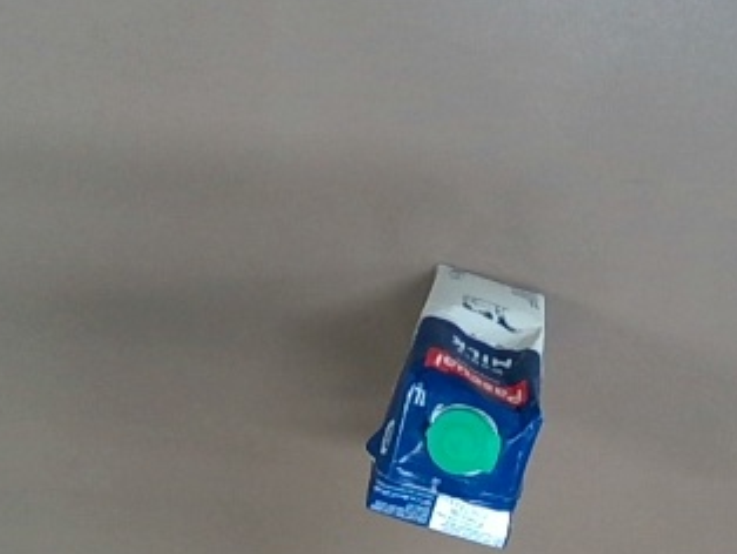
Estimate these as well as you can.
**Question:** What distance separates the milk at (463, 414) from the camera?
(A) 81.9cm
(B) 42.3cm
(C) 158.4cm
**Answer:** B

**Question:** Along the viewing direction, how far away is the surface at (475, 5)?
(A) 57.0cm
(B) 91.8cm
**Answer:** A

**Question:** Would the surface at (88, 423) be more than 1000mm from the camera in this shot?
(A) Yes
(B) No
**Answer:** B

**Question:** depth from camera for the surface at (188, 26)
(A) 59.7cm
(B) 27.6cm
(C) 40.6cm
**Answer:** A

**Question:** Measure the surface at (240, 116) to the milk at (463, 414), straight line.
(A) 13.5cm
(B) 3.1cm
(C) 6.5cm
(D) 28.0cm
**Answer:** D

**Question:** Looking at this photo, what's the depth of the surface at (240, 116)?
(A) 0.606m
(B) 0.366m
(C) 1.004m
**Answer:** A

